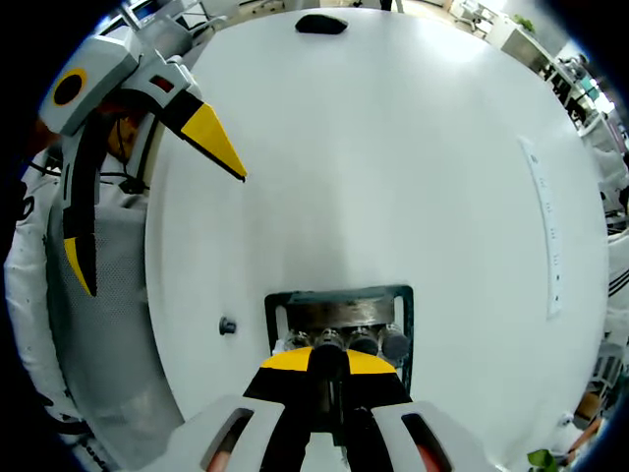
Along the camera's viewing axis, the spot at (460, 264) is 7.2in out.
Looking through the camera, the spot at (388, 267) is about 7.3in away.
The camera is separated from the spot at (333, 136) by 7.8in.
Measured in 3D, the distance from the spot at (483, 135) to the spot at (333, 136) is 8.4in.
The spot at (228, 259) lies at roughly 7.6in from the camera.
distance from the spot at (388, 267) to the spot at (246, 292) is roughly 5.4in
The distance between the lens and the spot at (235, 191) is 7.8in.
